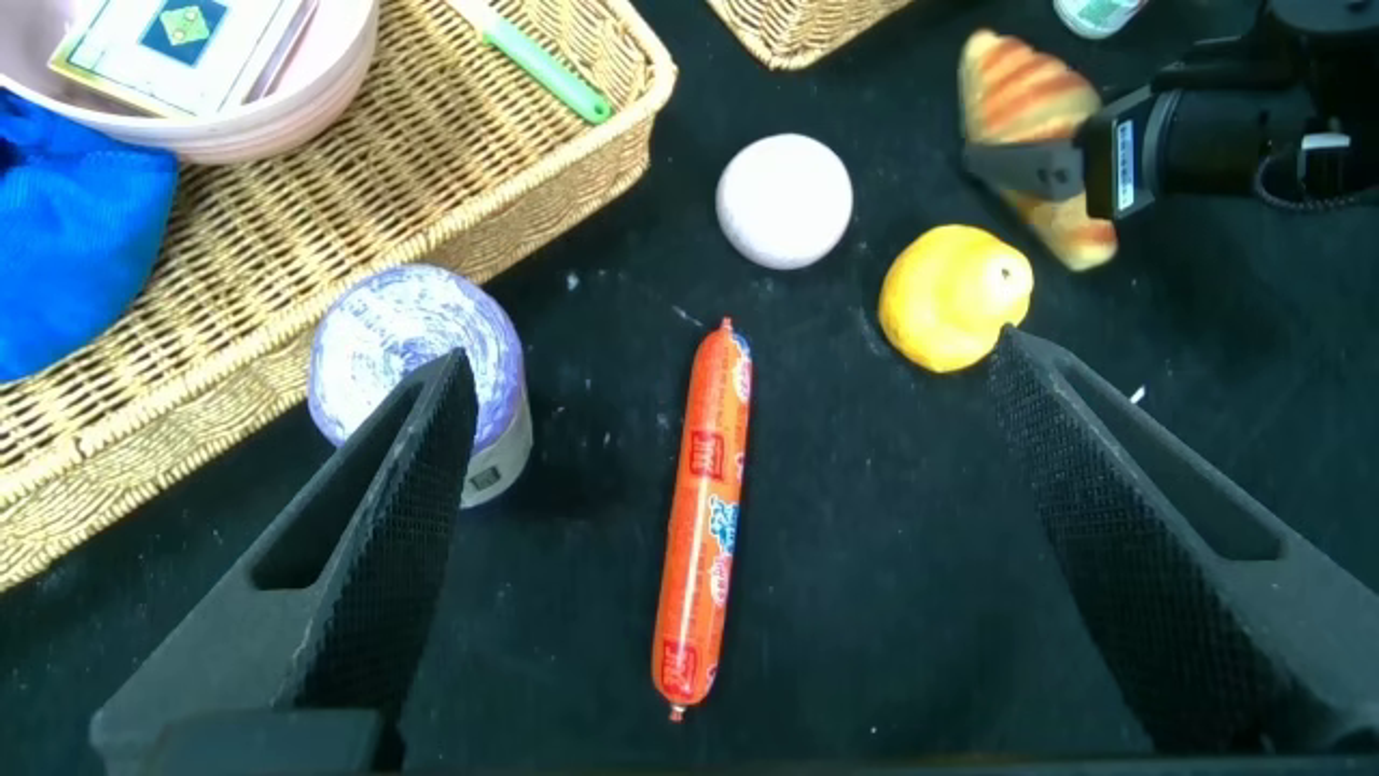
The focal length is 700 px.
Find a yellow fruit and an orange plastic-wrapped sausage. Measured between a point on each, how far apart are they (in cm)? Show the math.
Yellow fruit: at (959, 279), depth: about 31.9 cm
Orange plastic-wrapped sausage: at (701, 539), depth: about 29.6 cm
Gap in the image plane: about 16.5 cm
Depth gap = 31.9 - 29.6 = 2.3 cm
Total distance = sqrt(gap in the image plane^2 + depth gap^2) = sqrt(16.5^2 + 2.3^2) = 16.7 cm
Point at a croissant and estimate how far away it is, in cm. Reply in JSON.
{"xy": [1031, 100], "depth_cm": 38.0}
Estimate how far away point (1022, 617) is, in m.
0.34
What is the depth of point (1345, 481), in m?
0.41
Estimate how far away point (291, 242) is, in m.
0.31
